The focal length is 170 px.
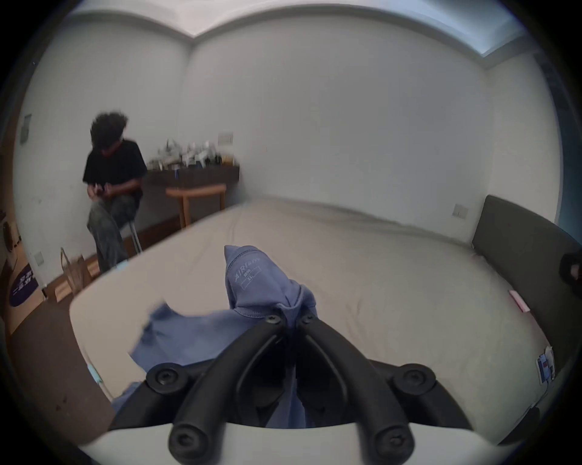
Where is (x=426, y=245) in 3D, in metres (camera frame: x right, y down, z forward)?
(0.863, 0.080, 0.877)

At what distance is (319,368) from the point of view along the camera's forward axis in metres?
0.063

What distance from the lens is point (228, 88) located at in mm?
1174

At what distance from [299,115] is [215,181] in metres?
0.834

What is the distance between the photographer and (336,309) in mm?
420

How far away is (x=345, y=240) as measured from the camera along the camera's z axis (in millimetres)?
825

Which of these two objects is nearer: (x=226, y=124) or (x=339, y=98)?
(x=339, y=98)

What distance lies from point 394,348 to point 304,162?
1295mm

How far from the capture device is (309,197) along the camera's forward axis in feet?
4.509

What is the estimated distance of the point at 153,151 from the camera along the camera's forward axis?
1287mm

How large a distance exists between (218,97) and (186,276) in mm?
1698

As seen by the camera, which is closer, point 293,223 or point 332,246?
point 332,246

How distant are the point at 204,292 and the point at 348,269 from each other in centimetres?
47.8

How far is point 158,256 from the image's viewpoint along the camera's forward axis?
50.3cm

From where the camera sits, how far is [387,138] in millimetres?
1024

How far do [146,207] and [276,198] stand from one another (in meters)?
1.439

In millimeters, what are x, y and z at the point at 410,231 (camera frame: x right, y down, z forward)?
(876, -13, 1071)

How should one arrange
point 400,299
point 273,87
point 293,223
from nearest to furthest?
point 400,299, point 293,223, point 273,87

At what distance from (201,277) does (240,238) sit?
0.280m

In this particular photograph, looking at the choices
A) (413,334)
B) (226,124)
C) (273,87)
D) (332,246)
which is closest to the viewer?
(413,334)

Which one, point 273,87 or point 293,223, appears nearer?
point 293,223

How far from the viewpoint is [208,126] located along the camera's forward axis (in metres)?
1.375

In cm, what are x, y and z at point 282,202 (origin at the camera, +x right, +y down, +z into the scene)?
(-6.6, -23.5, 130.4)
